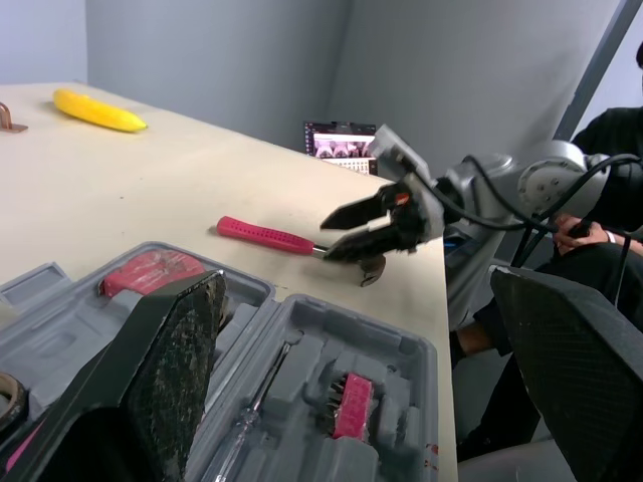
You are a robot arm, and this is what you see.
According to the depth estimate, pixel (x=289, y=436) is 20.7 cm from the camera.
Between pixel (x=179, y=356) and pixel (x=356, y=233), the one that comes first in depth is pixel (x=179, y=356).
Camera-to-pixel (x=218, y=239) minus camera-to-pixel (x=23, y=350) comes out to 17.4 cm.
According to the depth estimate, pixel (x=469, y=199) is 35.6 cm from the camera.
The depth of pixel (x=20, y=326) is 21.7 cm.
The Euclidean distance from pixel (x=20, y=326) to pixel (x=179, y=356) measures 20.5 cm.
